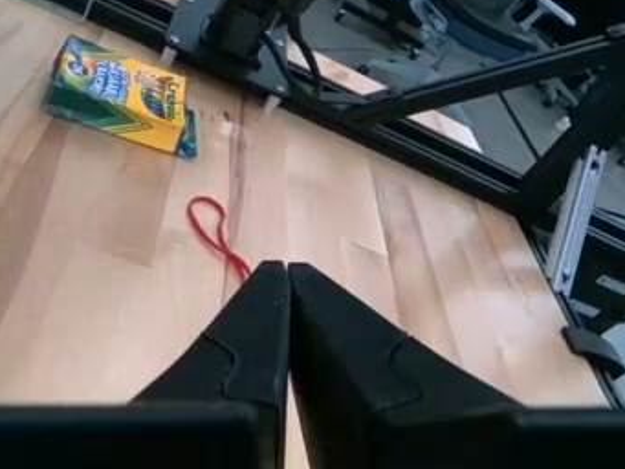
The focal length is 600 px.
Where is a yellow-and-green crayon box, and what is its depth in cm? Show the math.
Location: (116, 94)
Endpoints: (53, 72), (184, 115)
Span in pixels = √((184 - 53)² + (115 - 72)²) = 138 px
Real span ≈ 9.8 cm
Depth = focal length × real span / span in pixels = 600 × 9.8 / 138 = 42.6 cm
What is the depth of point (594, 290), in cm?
68.2
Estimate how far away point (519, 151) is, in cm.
327.5
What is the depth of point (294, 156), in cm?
52.5
